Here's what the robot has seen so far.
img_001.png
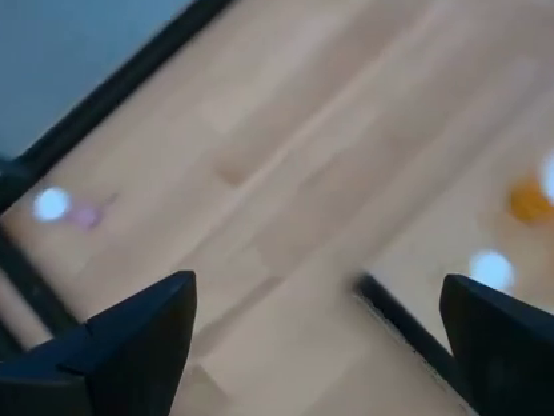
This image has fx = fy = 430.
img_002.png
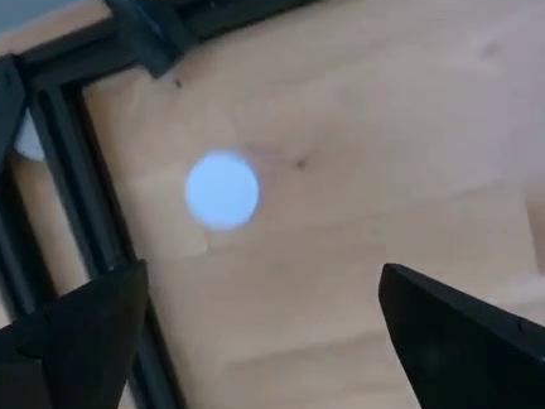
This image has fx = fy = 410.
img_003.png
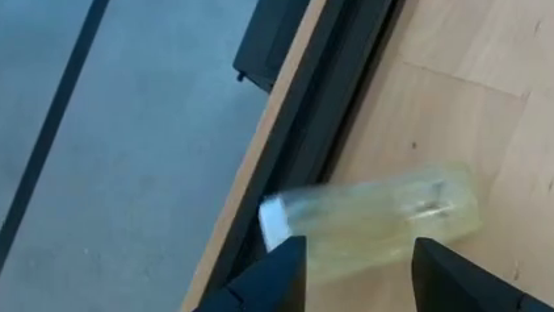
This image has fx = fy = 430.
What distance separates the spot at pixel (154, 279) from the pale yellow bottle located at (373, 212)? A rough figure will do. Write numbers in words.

One hundred twelve centimetres.

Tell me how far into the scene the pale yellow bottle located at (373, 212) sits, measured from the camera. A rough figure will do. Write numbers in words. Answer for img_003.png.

Thirteen centimetres.

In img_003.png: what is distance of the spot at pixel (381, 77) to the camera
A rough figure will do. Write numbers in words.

Fifteen centimetres.

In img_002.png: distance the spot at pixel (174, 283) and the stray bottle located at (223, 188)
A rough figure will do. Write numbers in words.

Ten centimetres.

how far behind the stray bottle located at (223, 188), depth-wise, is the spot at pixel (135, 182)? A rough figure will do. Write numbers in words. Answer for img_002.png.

Six centimetres.

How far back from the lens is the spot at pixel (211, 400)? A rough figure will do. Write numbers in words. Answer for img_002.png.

Twenty-three centimetres.

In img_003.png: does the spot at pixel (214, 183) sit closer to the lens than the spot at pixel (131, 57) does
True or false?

True.

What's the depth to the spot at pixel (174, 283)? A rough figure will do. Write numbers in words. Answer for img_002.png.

Twenty-one centimetres.

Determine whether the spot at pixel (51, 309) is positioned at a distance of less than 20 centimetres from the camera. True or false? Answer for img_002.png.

True.

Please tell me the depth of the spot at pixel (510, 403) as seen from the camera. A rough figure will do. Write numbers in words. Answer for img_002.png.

Seven centimetres.

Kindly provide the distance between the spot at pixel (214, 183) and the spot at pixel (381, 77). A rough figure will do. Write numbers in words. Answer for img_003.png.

One hundred centimetres.

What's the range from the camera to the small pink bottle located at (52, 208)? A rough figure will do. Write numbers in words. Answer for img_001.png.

Thirty-six centimetres.

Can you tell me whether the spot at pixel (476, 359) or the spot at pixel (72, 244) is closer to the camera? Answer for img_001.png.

The spot at pixel (476, 359).

